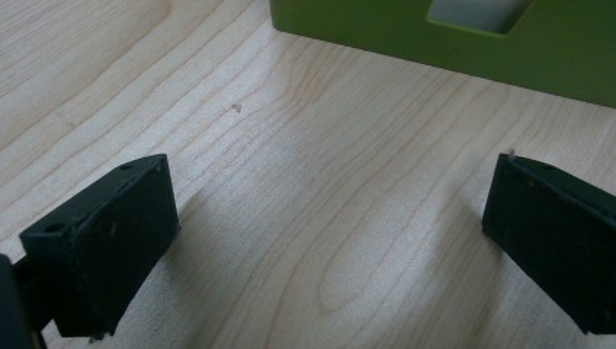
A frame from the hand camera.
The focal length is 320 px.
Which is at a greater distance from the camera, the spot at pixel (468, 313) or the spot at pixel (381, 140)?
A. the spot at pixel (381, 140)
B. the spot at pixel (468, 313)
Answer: A
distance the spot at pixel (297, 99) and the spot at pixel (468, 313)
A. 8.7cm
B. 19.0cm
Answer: A
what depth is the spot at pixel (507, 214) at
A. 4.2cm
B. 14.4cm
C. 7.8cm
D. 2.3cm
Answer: C
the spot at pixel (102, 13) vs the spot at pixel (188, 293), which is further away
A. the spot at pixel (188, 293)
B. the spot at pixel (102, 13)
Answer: B
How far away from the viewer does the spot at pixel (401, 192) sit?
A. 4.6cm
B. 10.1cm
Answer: B
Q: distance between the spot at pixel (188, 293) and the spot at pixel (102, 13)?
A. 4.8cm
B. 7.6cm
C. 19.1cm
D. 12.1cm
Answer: D
